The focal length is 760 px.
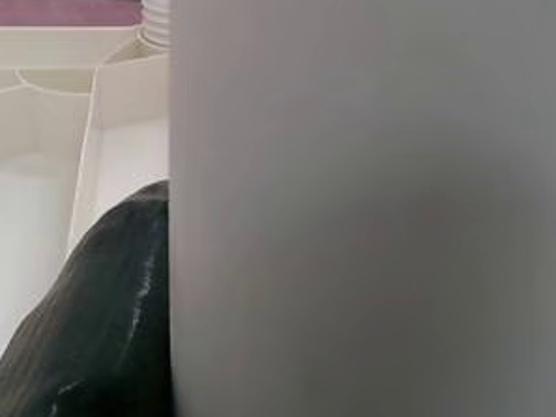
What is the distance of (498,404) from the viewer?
0.188 ft

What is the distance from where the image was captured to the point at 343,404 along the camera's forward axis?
0.06 meters

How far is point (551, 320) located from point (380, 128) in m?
0.02

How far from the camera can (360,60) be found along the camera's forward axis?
0.179ft

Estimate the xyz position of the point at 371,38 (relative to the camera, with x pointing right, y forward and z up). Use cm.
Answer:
(0.7, 5.5, 1.2)

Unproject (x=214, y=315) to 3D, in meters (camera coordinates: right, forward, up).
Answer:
(-0.005, 0.057, -0.008)

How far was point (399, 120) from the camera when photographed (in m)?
0.05

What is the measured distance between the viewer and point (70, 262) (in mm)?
69

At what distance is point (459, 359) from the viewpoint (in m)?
0.06

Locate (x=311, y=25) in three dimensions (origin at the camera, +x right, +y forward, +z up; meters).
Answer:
(0.003, 0.055, 0.014)

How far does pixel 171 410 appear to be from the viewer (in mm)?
63

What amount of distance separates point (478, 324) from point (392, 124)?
0.050 ft

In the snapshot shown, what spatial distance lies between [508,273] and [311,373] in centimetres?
1.6

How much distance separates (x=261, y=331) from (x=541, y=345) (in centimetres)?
2.0

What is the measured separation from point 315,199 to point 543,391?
23 mm

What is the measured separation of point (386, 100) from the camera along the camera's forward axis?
54mm

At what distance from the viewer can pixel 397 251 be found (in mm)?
53
